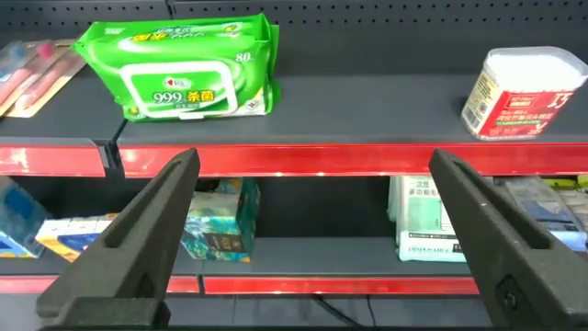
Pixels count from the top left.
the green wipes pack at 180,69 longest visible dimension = 18.8 centimetres
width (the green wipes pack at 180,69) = 10.8 centimetres
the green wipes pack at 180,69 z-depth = 31.0 centimetres
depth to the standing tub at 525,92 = 29.1 centimetres
